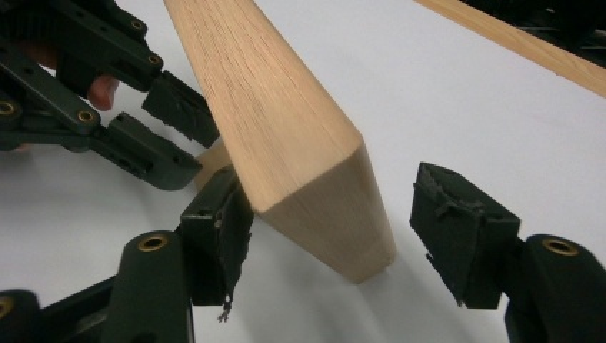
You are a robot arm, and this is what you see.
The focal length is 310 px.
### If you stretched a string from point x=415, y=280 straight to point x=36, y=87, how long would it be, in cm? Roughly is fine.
19 cm.

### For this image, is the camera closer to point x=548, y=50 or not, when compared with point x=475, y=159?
No.

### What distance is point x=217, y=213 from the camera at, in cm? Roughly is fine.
7 cm.

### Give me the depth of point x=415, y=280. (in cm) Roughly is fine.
17 cm.

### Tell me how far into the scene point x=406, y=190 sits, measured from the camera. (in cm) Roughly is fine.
21 cm.

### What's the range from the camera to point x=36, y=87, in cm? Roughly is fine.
11 cm.

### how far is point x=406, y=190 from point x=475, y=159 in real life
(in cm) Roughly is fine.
6 cm.

